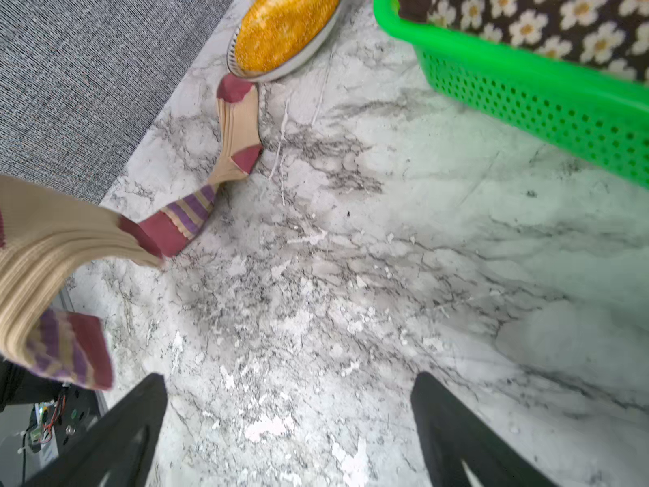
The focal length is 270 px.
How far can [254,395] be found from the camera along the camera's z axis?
0.263 meters

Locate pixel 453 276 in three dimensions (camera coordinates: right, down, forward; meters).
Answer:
(0.102, 0.024, 0.237)

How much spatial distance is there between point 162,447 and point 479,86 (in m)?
0.442

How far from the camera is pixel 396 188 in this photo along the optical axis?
11.18 inches

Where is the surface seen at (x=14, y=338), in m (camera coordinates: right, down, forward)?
(-0.177, 0.051, 0.135)

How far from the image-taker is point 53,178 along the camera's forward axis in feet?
1.638

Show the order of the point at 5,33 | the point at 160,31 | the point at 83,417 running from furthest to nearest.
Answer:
1. the point at 160,31
2. the point at 5,33
3. the point at 83,417

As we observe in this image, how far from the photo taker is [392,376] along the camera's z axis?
22.8 centimetres

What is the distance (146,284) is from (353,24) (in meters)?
0.476

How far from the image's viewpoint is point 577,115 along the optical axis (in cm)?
18.9

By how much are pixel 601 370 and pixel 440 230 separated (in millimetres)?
122

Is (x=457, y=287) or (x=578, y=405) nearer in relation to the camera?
(x=578, y=405)

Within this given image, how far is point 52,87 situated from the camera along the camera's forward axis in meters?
0.444

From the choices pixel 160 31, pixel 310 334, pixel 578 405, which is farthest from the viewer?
pixel 160 31

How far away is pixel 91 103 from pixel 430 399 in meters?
0.724

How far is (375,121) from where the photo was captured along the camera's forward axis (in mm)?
324

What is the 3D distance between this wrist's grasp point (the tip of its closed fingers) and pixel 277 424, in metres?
0.185

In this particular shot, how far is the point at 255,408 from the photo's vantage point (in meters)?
0.258

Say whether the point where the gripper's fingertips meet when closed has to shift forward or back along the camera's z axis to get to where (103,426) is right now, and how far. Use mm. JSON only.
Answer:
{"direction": "back", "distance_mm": 33}

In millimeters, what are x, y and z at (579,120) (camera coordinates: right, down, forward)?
(157, -72, 191)

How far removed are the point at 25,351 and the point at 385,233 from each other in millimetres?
276

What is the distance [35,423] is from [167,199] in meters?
0.380

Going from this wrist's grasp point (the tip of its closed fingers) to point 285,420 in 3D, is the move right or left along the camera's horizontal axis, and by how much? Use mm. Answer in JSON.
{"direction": "left", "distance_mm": 24}

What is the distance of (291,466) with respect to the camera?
23.0 centimetres

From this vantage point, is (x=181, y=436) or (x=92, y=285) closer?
(x=181, y=436)

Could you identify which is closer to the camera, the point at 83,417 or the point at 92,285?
the point at 83,417

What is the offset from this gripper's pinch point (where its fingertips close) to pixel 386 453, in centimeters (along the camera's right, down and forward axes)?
(5.6, 9.5, 11.6)
